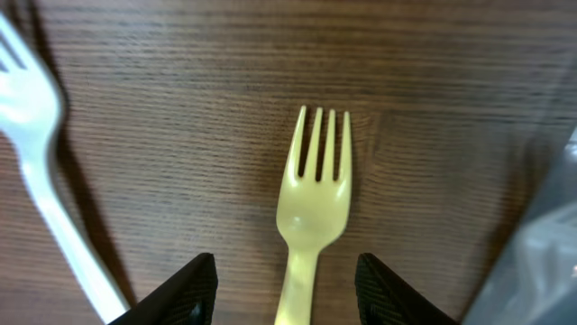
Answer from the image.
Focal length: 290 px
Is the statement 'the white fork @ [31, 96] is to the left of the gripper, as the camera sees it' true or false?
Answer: true
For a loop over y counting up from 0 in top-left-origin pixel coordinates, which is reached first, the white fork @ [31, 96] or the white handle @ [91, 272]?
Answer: the white fork
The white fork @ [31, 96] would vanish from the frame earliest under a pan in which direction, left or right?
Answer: right
